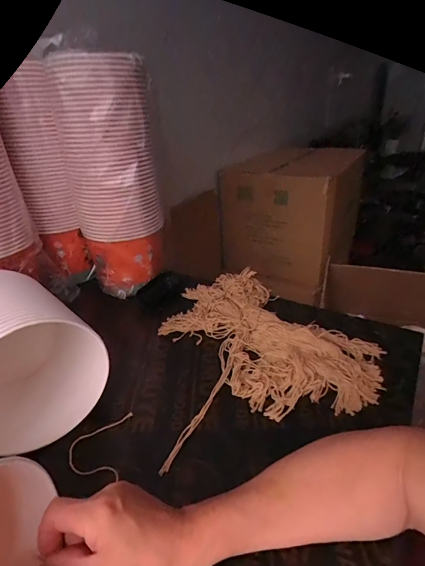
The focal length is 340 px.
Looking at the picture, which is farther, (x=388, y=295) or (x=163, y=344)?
(x=388, y=295)

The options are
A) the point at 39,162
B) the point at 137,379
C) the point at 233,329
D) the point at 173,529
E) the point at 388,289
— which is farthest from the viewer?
the point at 388,289

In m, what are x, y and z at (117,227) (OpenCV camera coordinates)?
(-0.178, -0.104, 0.635)

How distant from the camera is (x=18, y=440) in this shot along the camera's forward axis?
0.397m

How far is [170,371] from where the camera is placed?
52.1 cm

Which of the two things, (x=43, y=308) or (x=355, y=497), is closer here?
(x=355, y=497)

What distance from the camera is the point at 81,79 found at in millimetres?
526

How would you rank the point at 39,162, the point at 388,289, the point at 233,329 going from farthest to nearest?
1. the point at 388,289
2. the point at 39,162
3. the point at 233,329

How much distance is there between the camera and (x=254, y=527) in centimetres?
28.2

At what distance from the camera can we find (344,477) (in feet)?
0.962

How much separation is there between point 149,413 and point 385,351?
1.168 ft

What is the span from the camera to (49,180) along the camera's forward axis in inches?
26.21

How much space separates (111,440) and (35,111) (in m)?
0.569

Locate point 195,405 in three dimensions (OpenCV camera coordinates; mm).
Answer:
(-22, 165, 457)

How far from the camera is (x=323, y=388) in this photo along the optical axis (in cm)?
45.7

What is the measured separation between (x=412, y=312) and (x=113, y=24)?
111.9 cm

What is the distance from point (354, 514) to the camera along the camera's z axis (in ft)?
0.943

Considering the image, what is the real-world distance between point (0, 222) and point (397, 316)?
1149mm

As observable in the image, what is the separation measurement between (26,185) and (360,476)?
27.95 inches

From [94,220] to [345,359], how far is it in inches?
19.46

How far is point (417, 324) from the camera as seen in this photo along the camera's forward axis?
1127mm

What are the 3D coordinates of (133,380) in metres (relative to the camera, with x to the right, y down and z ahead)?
(-0.117, 0.145, 0.505)

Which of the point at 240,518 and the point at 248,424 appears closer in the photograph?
the point at 240,518
